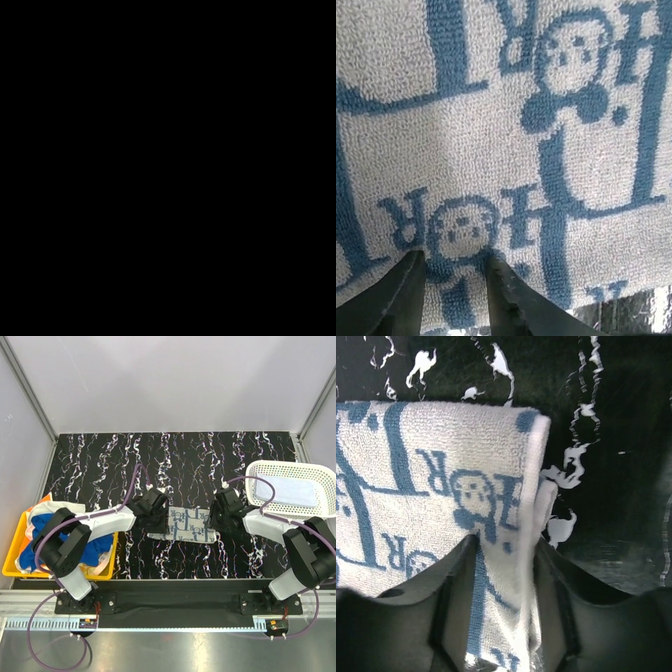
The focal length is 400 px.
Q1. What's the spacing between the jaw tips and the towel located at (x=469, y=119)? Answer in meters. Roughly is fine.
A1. 0.05 m

